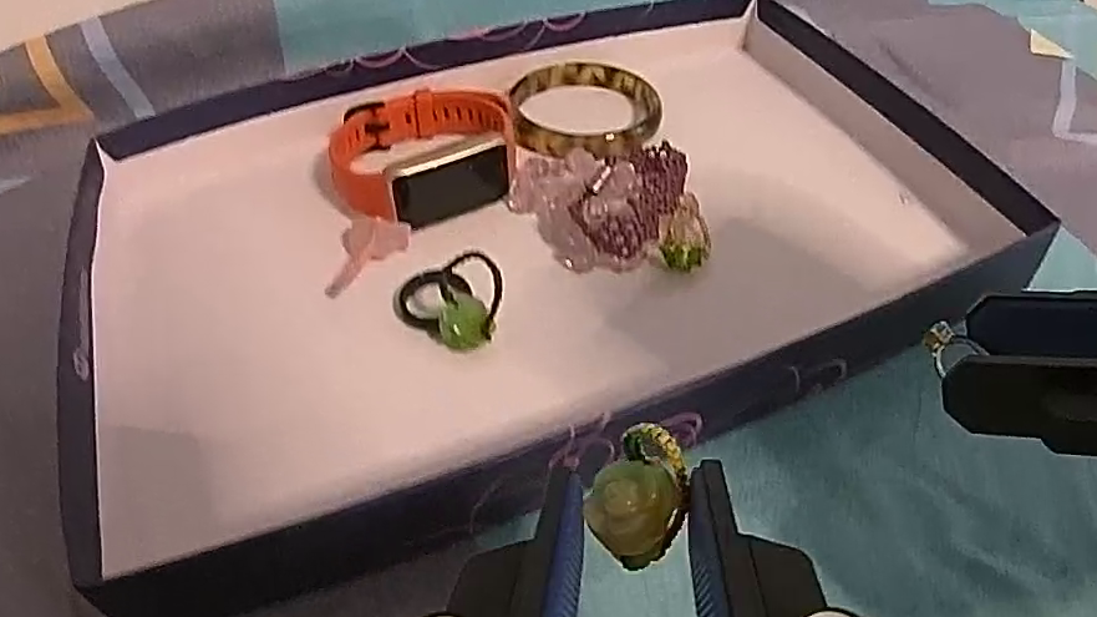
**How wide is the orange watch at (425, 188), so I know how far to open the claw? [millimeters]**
It's about 60 mm across.

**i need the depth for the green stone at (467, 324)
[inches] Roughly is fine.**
Approximately 8 in.

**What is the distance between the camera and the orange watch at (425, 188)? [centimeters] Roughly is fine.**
The orange watch at (425, 188) sits about 24 cm away.

